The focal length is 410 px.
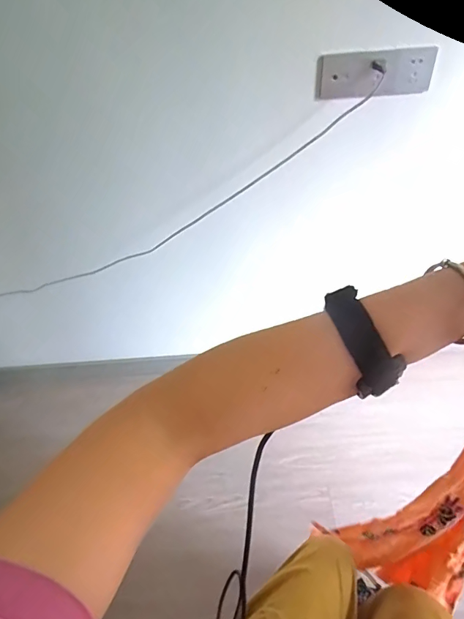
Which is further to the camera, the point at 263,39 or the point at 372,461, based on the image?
the point at 372,461

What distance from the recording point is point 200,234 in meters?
1.071

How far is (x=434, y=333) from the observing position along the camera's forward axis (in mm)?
256

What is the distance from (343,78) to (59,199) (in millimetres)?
906

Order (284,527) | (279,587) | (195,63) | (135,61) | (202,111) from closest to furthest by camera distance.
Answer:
(279,587)
(135,61)
(195,63)
(202,111)
(284,527)

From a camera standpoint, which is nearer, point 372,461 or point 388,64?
point 388,64

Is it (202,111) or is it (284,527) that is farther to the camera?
(284,527)

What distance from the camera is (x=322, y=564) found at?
2.005ft

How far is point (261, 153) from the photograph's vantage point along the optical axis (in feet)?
3.500

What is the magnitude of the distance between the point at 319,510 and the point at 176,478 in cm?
108.7

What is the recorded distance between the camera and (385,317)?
25.6 cm

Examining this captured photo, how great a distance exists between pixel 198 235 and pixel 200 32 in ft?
1.467

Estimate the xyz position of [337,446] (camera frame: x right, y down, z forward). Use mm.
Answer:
(327, 424, 1268)

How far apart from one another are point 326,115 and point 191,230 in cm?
42.7

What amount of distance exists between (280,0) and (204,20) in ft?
0.590

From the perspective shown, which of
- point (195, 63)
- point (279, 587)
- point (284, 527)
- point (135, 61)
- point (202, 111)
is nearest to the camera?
point (279, 587)

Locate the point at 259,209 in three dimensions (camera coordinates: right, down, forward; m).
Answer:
(0.069, -0.253, 1.037)

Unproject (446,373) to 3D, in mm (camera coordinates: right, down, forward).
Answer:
(651, 194, 1244)

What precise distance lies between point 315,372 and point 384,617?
0.526 meters

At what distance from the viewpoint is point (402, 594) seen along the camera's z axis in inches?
22.90

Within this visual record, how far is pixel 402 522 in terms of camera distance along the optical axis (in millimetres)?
593

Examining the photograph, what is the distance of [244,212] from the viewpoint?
1043mm

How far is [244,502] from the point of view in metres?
1.256
